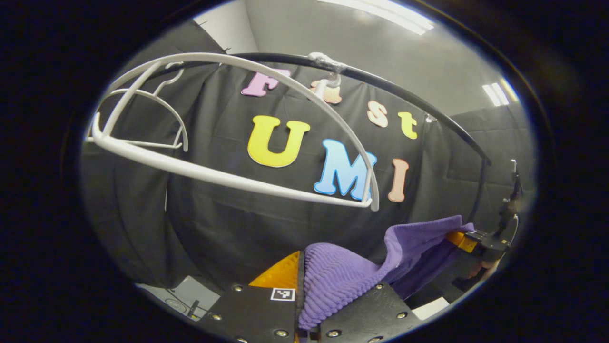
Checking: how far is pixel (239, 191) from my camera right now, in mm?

702 mm

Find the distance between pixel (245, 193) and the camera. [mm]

704 mm

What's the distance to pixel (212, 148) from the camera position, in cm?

74.8 cm

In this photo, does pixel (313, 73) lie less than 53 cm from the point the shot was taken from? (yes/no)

no

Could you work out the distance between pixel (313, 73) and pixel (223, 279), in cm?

175.5 cm

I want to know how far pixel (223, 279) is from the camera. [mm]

687 mm

